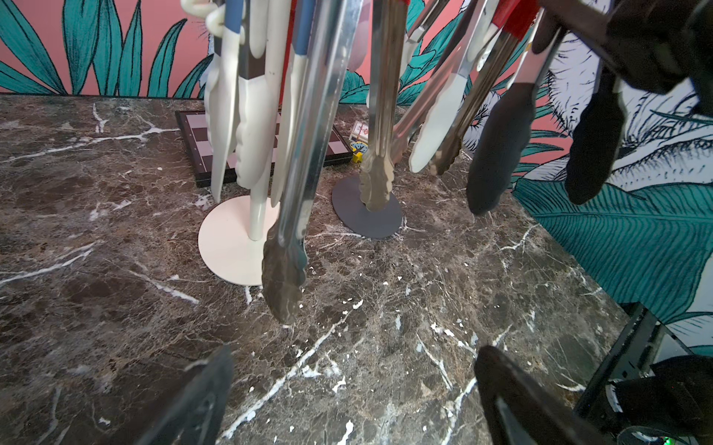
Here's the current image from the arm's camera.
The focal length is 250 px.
Of the spot at 482,50 and the spot at 357,389, the shallower in depth is the spot at 482,50.
The camera is separated from the spot at 412,299 by 38 centimeters.
In the real scene, the spot at 357,389 and the spot at 251,170 are separated by 26 centimeters, point to point.
The difference in camera distance, the spot at 332,423 minus the spot at 251,170, is 6 centimeters.
In this image, the depth of the spot at 154,313 is roughly 27 centimeters.
